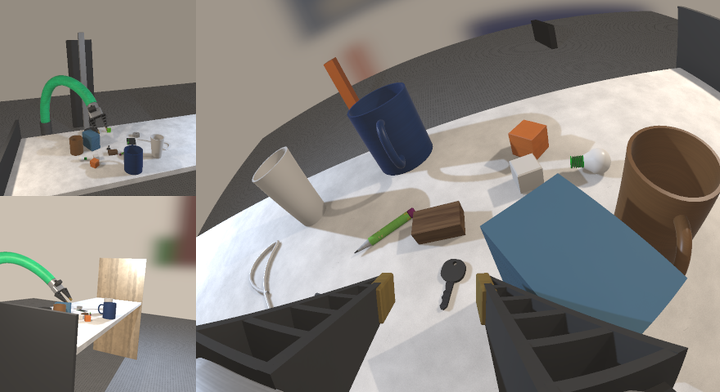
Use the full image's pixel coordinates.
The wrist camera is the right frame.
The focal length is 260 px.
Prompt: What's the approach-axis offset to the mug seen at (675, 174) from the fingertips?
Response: about 3.1 cm

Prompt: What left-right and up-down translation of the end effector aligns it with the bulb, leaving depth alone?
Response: right 14.9 cm / up 8.3 cm

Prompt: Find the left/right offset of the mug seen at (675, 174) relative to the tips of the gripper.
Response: right 19.2 cm

